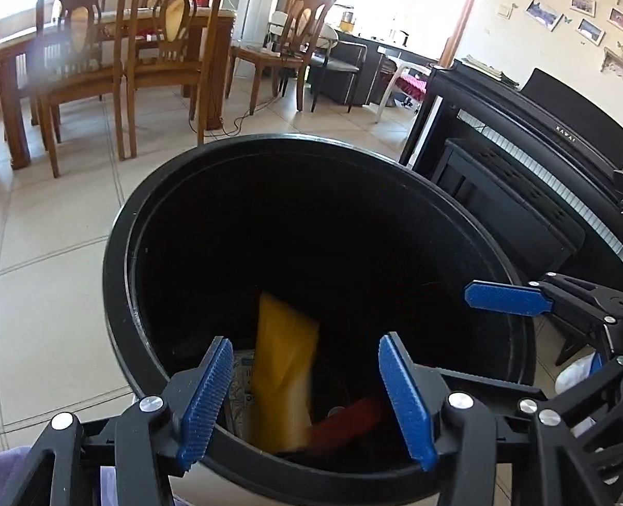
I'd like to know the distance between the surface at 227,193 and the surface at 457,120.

around 1.639 meters

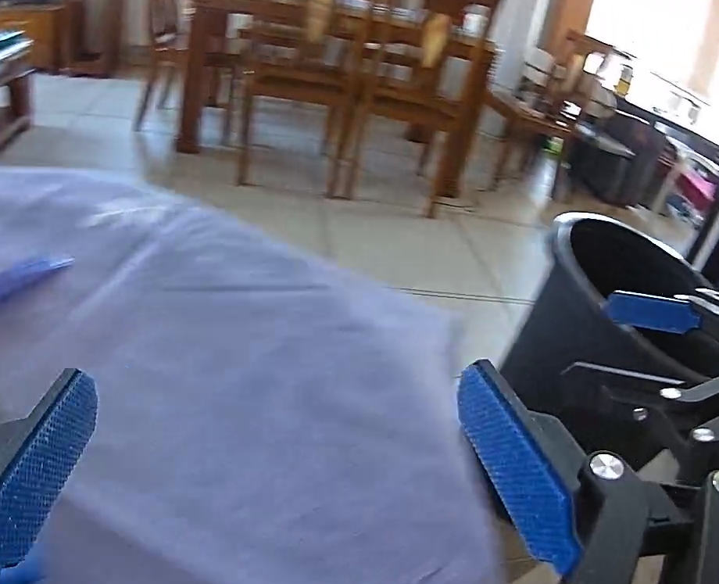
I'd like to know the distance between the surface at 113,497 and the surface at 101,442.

around 0.027 meters

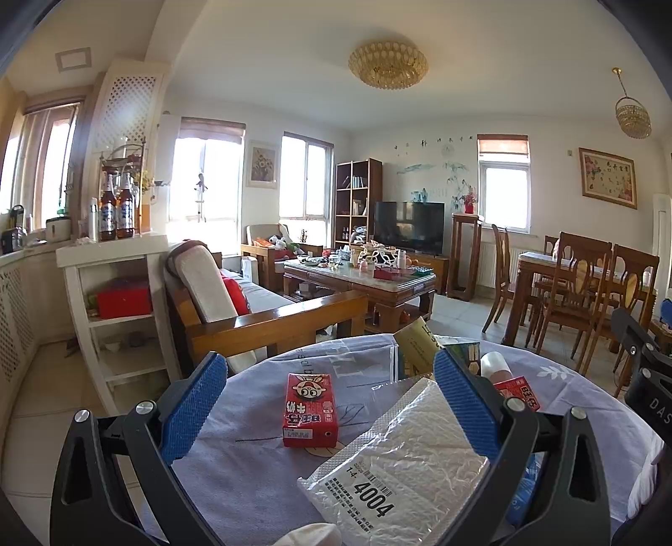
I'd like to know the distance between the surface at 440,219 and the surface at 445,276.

around 0.800 meters

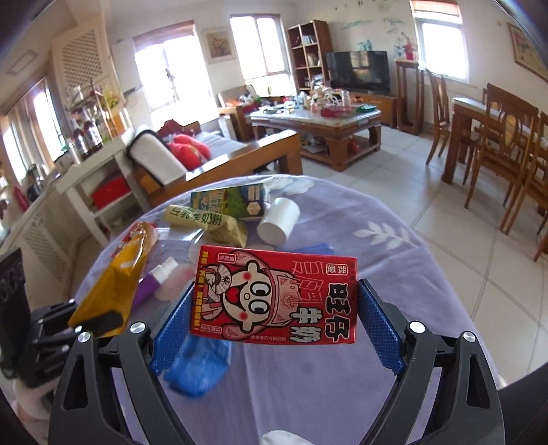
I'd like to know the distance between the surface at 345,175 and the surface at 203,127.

around 2.451 meters

